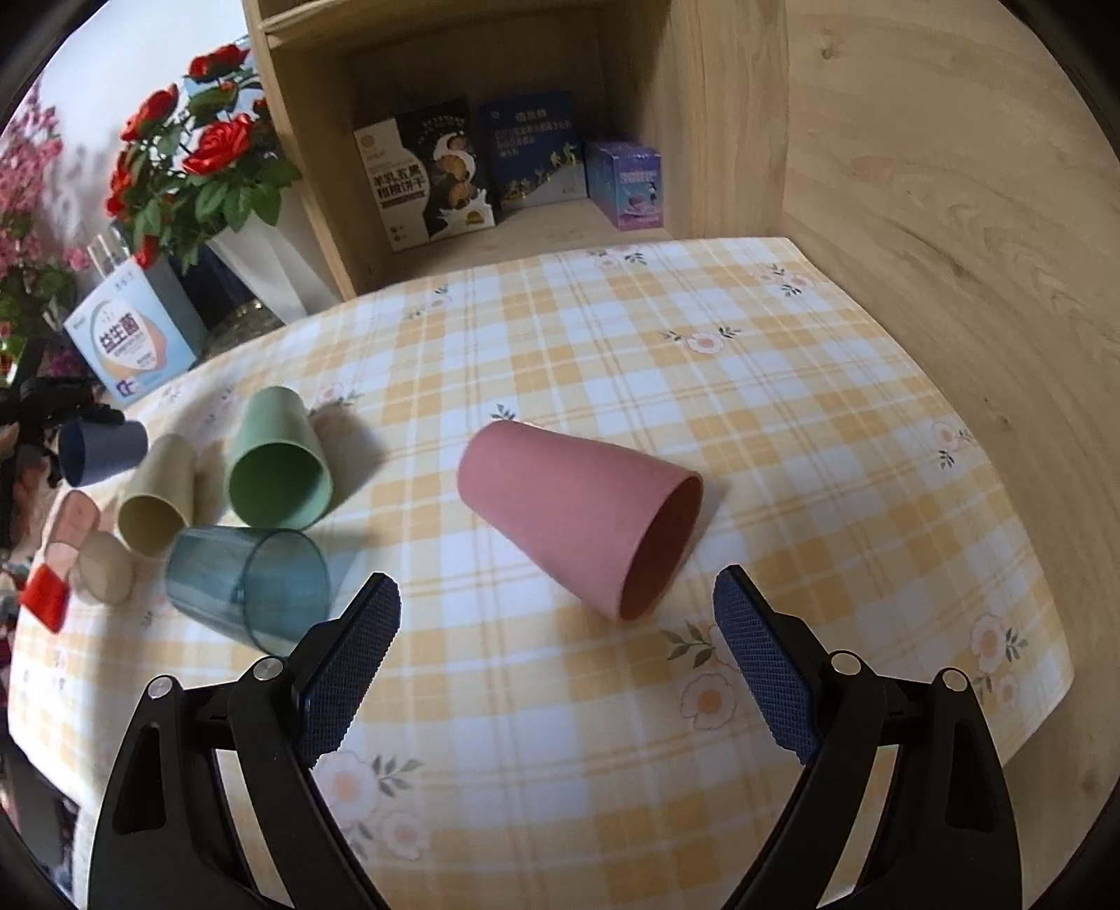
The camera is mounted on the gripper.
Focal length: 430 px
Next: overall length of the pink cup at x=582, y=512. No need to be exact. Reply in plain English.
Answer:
Estimated 12 centimeters.
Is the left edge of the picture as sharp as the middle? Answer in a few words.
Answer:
No, it's blurrier.
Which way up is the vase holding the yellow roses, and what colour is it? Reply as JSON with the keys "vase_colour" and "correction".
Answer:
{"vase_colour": "white", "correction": "The roses are red, not yellow."}
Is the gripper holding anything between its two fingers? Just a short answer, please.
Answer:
No, nothing is gripped.
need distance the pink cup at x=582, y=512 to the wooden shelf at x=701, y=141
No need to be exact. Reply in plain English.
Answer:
That's roughly 44 centimeters.
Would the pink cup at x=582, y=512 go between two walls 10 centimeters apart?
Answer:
Yes
